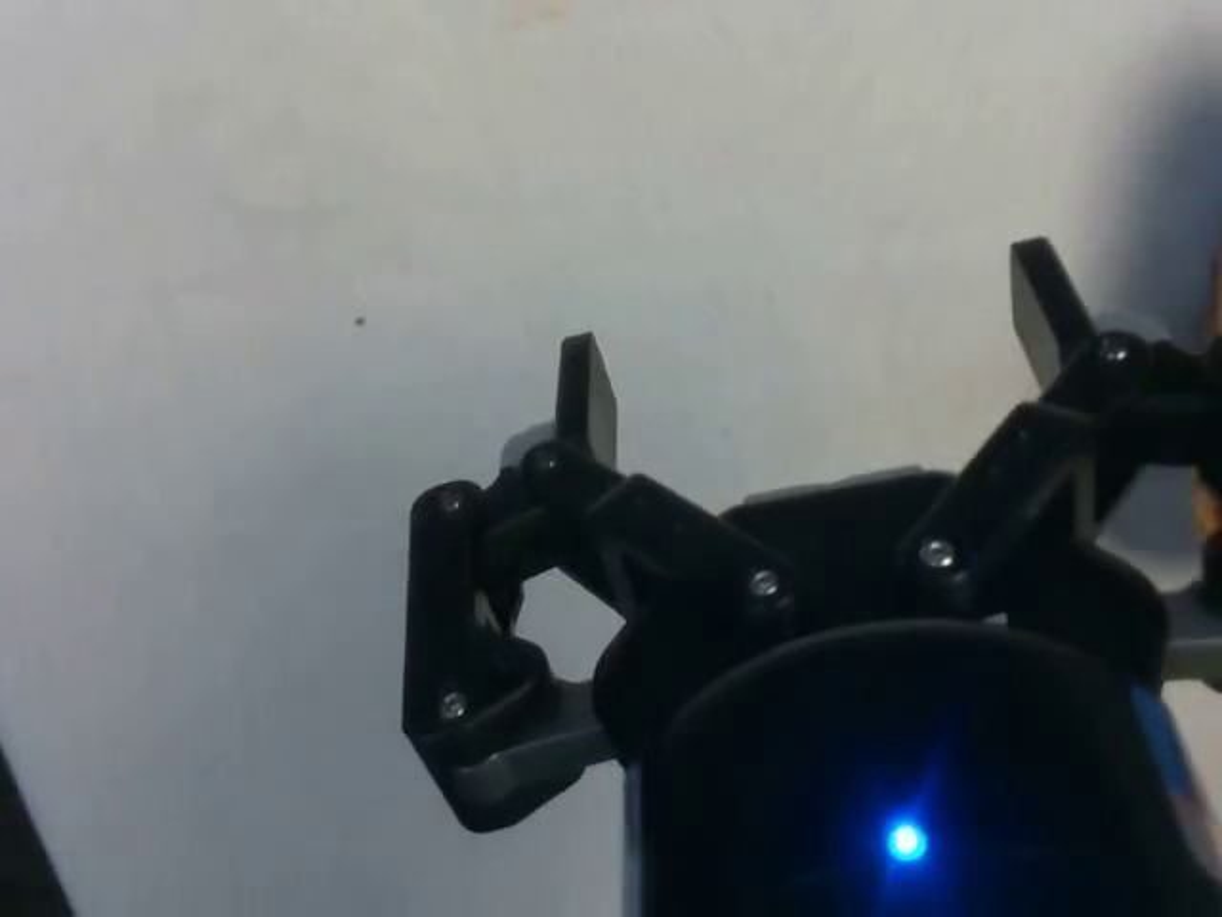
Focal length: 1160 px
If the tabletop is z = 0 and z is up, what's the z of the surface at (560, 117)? Approx. 0mm
